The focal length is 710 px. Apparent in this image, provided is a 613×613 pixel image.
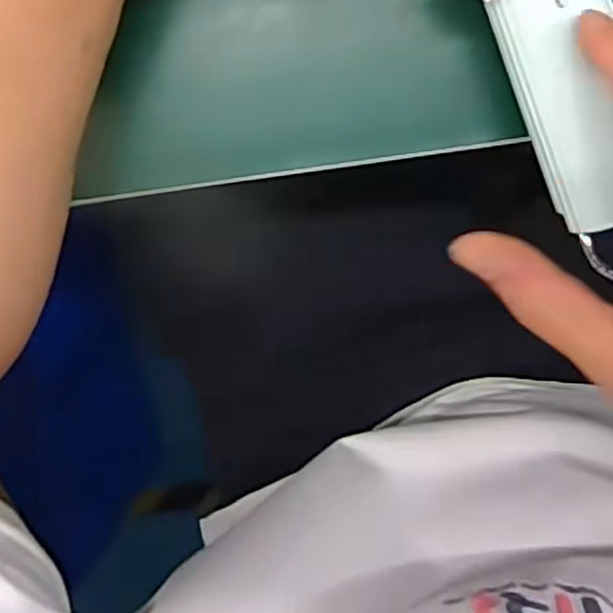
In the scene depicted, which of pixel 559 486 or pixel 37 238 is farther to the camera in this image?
pixel 559 486

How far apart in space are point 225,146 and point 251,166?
1.4 centimetres

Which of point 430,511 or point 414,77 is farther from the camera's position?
point 430,511

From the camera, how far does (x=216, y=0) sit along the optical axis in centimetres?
27.5

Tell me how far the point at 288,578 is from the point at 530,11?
244 millimetres

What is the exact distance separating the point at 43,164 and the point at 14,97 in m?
0.03

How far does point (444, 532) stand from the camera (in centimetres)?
35.2

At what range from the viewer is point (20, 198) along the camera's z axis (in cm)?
25.5

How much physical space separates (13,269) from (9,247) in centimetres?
1.1

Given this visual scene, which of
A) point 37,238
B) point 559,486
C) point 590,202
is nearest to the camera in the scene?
point 590,202

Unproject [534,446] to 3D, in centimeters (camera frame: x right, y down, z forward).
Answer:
(11.2, 6.3, 37.3)

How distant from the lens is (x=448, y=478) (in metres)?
0.37

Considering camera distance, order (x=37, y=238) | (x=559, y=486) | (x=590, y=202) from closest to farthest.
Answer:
(x=590, y=202) → (x=37, y=238) → (x=559, y=486)

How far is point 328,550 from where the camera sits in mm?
342

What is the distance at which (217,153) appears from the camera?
0.948ft

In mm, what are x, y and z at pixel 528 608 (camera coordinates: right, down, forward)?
(76, 98, 270)

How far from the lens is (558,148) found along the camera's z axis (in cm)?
24.7

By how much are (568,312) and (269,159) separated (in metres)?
0.13

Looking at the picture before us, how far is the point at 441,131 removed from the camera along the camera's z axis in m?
0.28

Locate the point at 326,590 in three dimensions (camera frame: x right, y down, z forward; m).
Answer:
(0.008, 0.110, 0.320)

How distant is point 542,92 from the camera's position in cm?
24.2

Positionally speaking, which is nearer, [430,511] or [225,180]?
[225,180]

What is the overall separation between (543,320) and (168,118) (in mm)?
162
